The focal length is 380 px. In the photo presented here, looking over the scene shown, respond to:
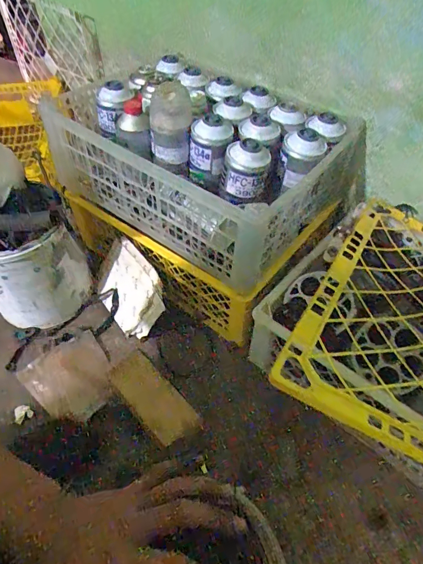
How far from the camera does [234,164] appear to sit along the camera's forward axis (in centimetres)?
52.6

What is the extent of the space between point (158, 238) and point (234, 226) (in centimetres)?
16.9

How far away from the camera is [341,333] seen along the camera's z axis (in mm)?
505

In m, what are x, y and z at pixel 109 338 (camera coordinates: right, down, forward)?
(-0.178, 0.099, 0.666)

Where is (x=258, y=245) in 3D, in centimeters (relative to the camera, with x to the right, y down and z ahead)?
(6.6, -5.1, 53.4)

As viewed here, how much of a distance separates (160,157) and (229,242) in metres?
0.185

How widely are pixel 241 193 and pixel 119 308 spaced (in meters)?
0.303

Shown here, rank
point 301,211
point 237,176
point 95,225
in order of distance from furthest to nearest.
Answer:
point 95,225
point 301,211
point 237,176

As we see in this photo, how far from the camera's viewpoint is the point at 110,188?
0.632 m

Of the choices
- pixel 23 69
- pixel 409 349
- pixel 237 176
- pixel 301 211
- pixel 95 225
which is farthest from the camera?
pixel 23 69

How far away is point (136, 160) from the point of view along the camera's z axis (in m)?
0.553

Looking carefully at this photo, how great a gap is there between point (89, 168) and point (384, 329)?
1.647 ft

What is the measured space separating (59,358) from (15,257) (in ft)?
0.629

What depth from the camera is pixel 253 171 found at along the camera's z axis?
519 millimetres

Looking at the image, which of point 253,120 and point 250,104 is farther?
point 250,104

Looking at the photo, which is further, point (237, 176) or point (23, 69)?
point (23, 69)

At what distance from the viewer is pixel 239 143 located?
52.8 centimetres

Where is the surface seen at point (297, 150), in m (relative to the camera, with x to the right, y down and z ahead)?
(0.125, -0.190, 0.551)

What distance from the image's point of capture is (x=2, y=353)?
2.140 ft

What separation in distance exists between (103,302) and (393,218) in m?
0.520

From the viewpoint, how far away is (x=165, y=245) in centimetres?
62.0

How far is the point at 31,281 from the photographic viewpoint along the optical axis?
0.608 meters
